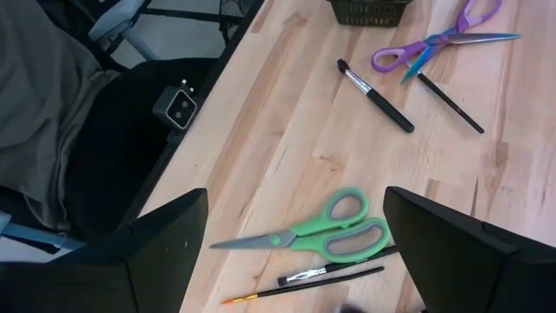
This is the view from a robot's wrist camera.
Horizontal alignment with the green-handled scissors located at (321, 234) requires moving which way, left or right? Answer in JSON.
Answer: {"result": "right"}
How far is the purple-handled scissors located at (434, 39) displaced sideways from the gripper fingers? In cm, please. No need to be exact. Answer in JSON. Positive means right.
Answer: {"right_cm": 19}
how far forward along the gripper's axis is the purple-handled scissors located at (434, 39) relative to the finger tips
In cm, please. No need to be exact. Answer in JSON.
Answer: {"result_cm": 30}
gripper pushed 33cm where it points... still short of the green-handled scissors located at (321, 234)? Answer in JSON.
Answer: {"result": false}
